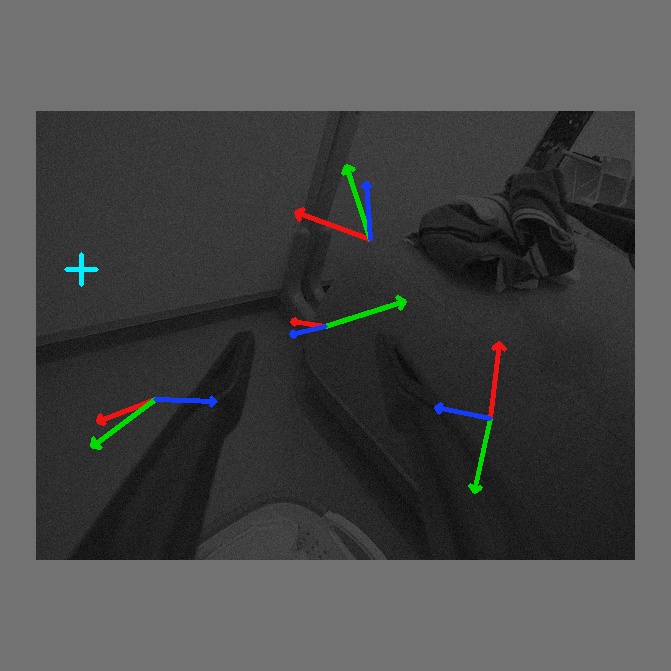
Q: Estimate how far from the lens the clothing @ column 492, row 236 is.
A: About 0.431 meters
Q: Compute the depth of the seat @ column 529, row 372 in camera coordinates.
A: About 0.335 meters
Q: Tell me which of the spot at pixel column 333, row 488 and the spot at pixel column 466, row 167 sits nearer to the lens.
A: The spot at pixel column 333, row 488
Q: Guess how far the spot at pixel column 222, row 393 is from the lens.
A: About 0.081 meters
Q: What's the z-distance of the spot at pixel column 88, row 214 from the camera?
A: About 0.401 meters
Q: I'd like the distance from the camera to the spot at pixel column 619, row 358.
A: About 0.355 meters
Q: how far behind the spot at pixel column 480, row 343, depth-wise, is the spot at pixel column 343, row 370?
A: About 0.120 meters
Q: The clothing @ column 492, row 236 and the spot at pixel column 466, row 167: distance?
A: About 0.663 meters
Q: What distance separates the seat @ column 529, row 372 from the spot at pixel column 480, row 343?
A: About 0.056 meters
